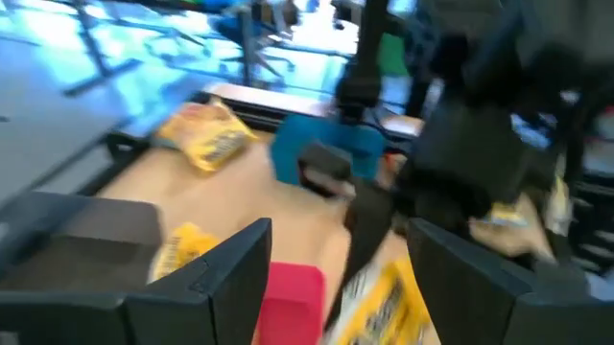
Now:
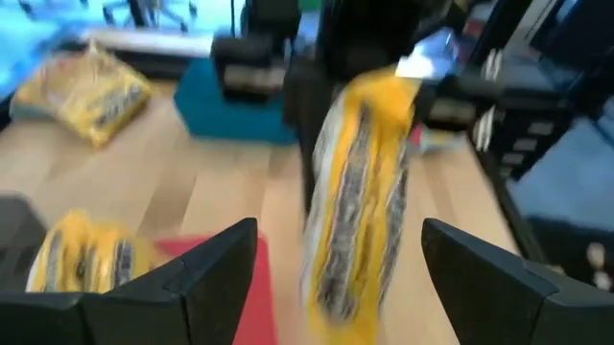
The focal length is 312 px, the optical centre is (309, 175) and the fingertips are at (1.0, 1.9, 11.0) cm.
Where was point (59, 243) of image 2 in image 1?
[175, 246]
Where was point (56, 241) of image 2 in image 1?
[173, 245]
